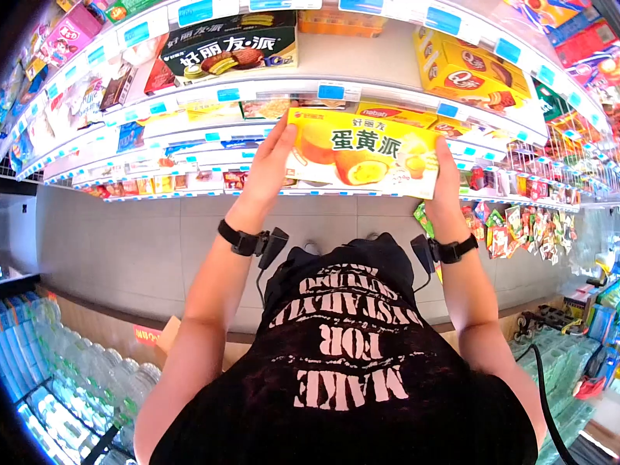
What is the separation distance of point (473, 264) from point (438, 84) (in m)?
0.331

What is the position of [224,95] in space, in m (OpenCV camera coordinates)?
(-0.175, -0.264, 0.388)

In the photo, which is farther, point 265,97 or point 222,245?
point 265,97

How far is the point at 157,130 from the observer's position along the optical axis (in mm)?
565

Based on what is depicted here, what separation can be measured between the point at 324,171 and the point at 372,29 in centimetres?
34.1

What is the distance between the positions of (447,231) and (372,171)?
15.9cm

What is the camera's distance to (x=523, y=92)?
25.6 centimetres

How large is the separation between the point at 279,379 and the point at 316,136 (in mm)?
312

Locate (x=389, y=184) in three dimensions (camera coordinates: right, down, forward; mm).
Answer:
(115, -70, 329)

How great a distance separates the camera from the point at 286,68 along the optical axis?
0.363 m

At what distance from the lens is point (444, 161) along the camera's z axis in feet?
0.959

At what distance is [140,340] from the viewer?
1.356 meters

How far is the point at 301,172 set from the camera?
1.114 feet

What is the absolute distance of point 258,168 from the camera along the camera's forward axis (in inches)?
12.91

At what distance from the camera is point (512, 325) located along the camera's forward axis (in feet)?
4.757

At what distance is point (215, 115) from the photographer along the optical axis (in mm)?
560

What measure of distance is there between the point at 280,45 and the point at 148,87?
31.2cm

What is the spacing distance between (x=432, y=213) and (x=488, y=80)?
280mm

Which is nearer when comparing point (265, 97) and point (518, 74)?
point (518, 74)

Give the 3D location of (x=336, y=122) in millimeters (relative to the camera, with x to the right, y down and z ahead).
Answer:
(35, -155, 308)
